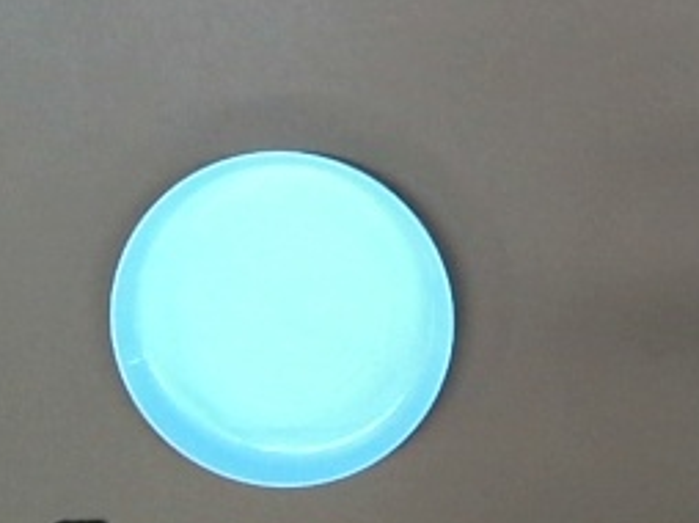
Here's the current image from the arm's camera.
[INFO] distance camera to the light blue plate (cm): 59.2
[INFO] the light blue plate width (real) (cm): 18.7
